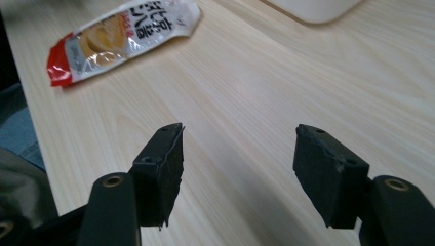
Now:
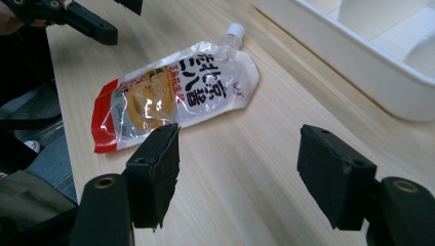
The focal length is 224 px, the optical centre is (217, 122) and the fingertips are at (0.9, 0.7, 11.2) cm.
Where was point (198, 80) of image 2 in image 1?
[146, 18]
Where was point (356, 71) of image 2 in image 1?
out of view
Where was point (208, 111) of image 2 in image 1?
[156, 41]
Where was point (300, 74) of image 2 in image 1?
[235, 7]
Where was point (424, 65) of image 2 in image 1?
out of view
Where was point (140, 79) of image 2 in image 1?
[93, 25]
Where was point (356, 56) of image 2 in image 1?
out of view
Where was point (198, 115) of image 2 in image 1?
[146, 45]
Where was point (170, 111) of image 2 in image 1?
[122, 44]
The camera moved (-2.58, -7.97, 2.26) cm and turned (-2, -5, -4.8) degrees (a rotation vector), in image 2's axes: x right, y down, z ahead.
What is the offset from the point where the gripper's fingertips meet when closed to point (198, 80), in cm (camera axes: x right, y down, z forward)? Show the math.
In image 1: (146, 18)
Lens distortion: small
Without the rotation = (146, 18) rotated by (2, 5, 4.8) degrees = (175, 6)
Shift in y = 6 - 80 = -74 px
Pixels from centre = 6 - 122 = -116 px
Depth = (focal length * move down - pixels from centre * move ahead) / shift = (224 * (-7.97) - (-116) * 2.26) / (-74) = (-1785.28 - (-262.16)) / (-74) = -1523.12 / (-74) = 20.6 cm
Right of the camera = (x - centre x) * depth / focal length = (198 - 217) * 20.6 / 224 = -1.7 cm
Down from the camera = (y - centre y) * depth / focal length = (80 - 122) * 20.6 / 224 = -3.9 cm
From the fingertips = (right, down, depth) - fingertips = (-1.7, -3.9, 20.6) - (0.9, 0.7, 11.2) = (-2.6, -4.6, 9.4) cm
Would the fingertips close on that exact spot? no
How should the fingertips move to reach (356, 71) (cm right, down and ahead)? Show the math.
In image 1: out of view, so can't triangulate
Depth ~ 16.1 cm
Right of the camera ~ 10.1 cm
Down from the camera ~ -3.8 cm
From the fingertips = (right, down, depth) - fingertips = (10.1, -3.8, 16.1) - (0.9, 0.7, 11.2) = (9.2, -4.5, 4.9) cm
Would the fingertips close on that exact spot? no
